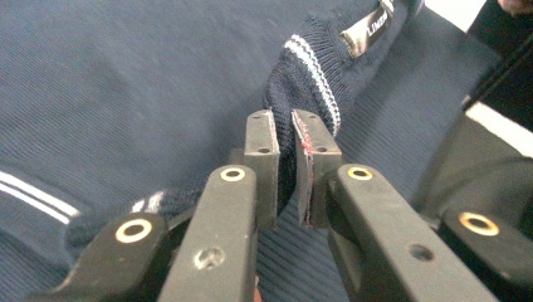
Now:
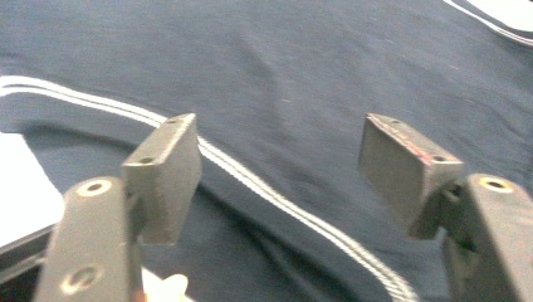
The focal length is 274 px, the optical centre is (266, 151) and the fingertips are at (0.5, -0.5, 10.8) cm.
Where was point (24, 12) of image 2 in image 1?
out of view
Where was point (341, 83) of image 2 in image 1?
[210, 82]
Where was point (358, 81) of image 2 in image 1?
[230, 75]
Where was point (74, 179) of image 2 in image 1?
out of view
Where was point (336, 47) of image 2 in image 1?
[209, 39]
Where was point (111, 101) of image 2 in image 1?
out of view
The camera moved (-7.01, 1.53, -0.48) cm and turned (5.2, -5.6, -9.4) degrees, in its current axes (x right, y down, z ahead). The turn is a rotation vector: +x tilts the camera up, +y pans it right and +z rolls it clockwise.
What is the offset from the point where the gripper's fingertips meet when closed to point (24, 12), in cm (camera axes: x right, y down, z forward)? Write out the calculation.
In image 1: out of view, so can't triangulate
Estimated depth ≈ 18.6 cm
Right of the camera ≈ -16.6 cm
Down from the camera ≈ -9.5 cm
Offset = (right, down, depth) − fingertips = (-16.6, -9.5, 18.6) − (0.5, -0.5, 10.8) = (-17.1, -9.0, 7.8) cm
Between the fingers? no
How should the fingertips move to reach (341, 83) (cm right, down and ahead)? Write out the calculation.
In image 1: (210, 82)
Lens distortion: small
Without the rotation = (210, 82) rotated by (-5.2, 5.6, 9.4) degrees = (248, 103)
Shift in x = 248 − 341 = -93 px
Pixels from centre = 248 − 266 = -18 px
Depth = (focal length × move right − pixels from centre × move ahead) / shift = (274 × (-7.01) − (-18) × (-0.48)) / (-93) = (-1920.74 − 8.64) / (-93) = -1929.38 / (-93) = 20.7 cm
Right of the camera = (x − centre x) × depth / focal length = (341 − 266) × 20.7 / 274 = 5.7 cm
Down from the camera = (y − centre y) × depth / focal length = (83 − 151) × 20.7 / 274 = -5.1 cm
Offset = (right, down, depth) − fingertips = (5.7, -5.1, 20.7) − (0.5, -0.5, 10.8) = (5.2, -4.6, 9.9) cm
Between the fingers? no
